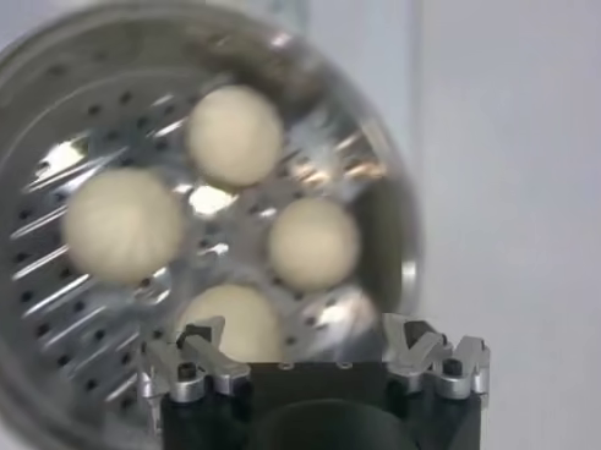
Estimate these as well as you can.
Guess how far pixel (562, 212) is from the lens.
Around 44.0 cm.
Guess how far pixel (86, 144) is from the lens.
Around 27.9 cm.
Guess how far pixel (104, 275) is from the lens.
Around 24.8 cm.
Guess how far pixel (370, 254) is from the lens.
Around 33.0 cm.
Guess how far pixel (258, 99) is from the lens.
Around 30.3 cm.
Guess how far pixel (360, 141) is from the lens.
Around 33.8 cm.
